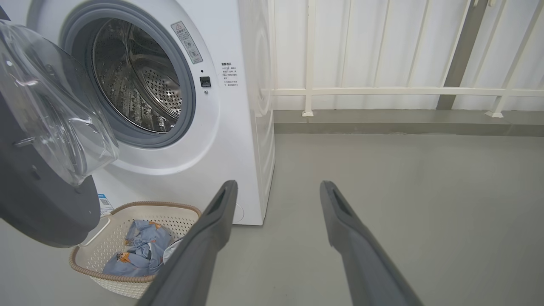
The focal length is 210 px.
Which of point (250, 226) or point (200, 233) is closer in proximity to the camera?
point (200, 233)

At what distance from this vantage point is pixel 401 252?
0.570 metres

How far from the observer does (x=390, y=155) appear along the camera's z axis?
3.329 ft

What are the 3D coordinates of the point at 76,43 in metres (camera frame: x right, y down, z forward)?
(-0.440, -0.249, 0.457)

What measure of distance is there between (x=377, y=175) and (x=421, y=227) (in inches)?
10.88

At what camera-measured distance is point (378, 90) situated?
1209mm

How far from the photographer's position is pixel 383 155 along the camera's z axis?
3.345 feet

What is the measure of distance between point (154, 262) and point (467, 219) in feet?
3.060

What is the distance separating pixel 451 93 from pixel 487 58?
0.755 feet

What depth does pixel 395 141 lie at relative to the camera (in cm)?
114.0

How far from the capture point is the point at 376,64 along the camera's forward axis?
1194 mm

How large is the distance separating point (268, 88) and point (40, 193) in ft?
2.099

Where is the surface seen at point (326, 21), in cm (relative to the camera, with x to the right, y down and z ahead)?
(30.3, -70.7, 112.6)

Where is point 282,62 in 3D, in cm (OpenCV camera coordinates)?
(7.4, -52.9, 124.0)

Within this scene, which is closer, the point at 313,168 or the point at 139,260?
the point at 139,260

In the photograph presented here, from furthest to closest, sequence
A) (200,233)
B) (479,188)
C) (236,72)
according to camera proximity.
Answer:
(479,188), (236,72), (200,233)

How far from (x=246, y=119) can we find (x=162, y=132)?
25.5 centimetres

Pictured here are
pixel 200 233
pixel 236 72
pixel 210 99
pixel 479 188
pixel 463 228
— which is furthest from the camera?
pixel 479 188

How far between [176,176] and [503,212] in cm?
103.6

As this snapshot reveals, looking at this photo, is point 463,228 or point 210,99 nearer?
point 210,99

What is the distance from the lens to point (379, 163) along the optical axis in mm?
961

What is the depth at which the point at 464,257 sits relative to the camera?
538 mm

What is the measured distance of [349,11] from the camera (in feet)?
3.537
